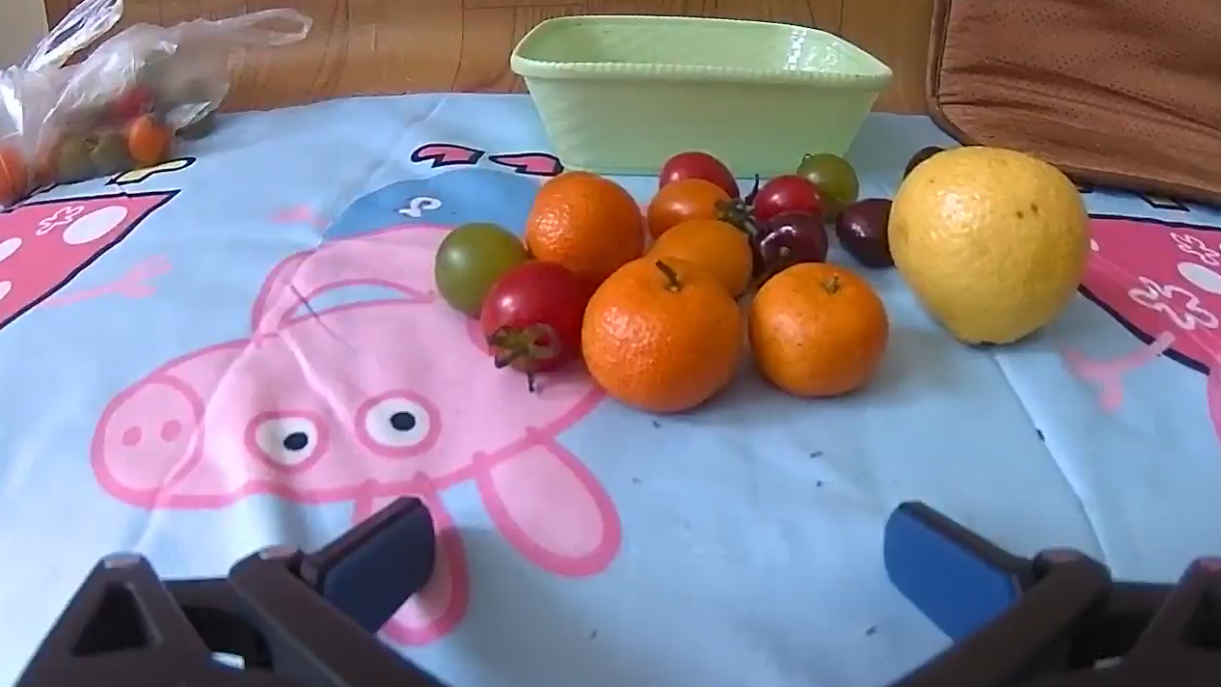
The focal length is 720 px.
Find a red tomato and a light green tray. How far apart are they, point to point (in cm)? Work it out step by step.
Red tomato: at (691, 165), depth ≈ 26.3 cm
Light green tray: at (627, 91), depth ≈ 28.2 cm
Gap in the image plane ≈ 4.5 cm
Depth gap = 28.2 − 26.3 = 1.9 cm
Distance = √(gap in the image plane² + depth gap²) = √(4.5² + 1.9²) = 4.9 cm
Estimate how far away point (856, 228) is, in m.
0.25
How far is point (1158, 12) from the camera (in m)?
0.41
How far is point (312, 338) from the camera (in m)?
0.21
